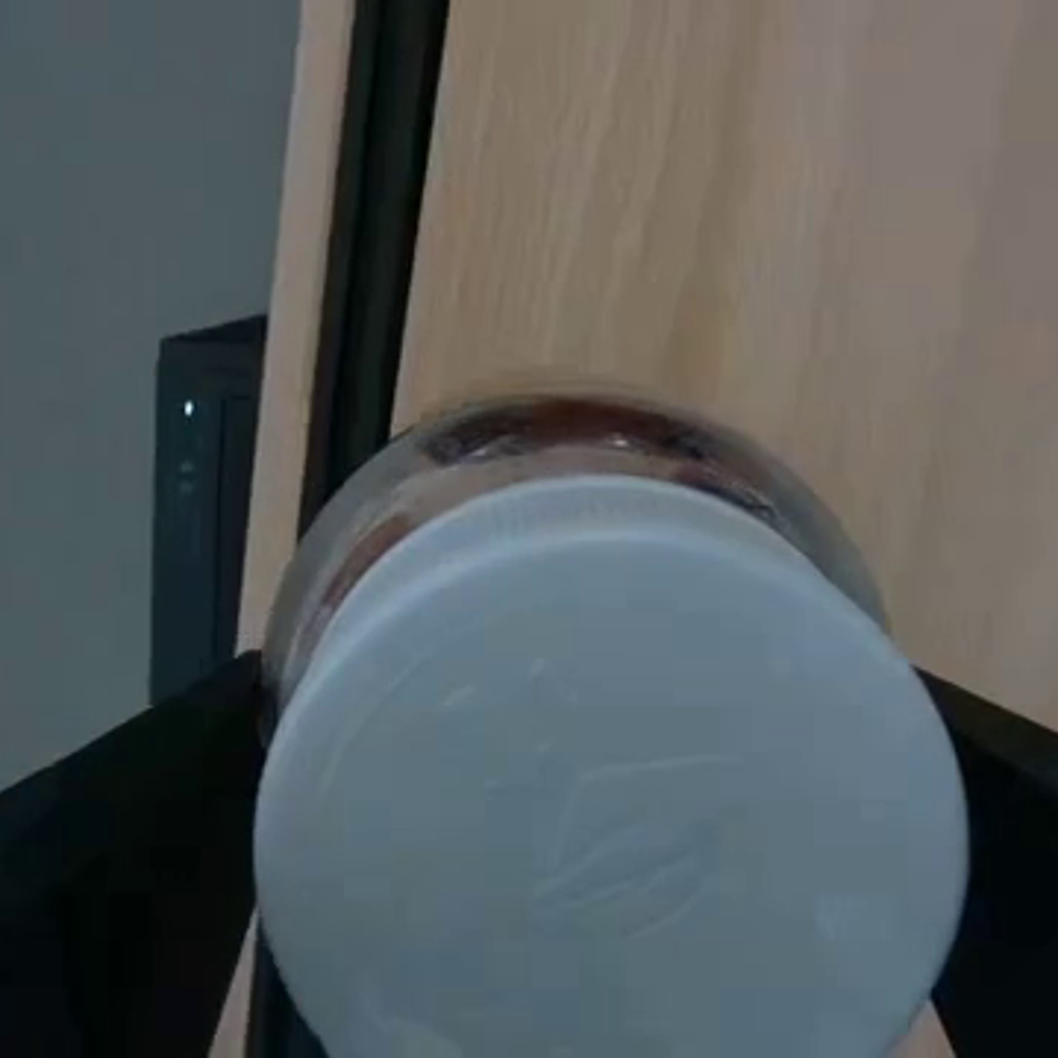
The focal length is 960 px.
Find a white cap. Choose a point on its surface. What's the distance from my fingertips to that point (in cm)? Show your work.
Where the fingertips would meet: pixel (579, 704), depth ≈ 11.0 cm
White cap: pixel (612, 818), depth ≈ 6.8 cm
Forward = object depth - fingertip depth = 6.8 - 11.0 = -4.2 cm
Right of the fingertips ≈ -0.1 cm
Down from the fingertips ≈ 0.1 cm
Straight-line distance = √(forward² + right² + down²) = √((-4.2)² + (-0.1)² + 0.1²) = 4.2 cm
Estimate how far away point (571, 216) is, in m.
0.192
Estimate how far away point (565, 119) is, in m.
0.189
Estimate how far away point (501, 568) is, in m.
0.067
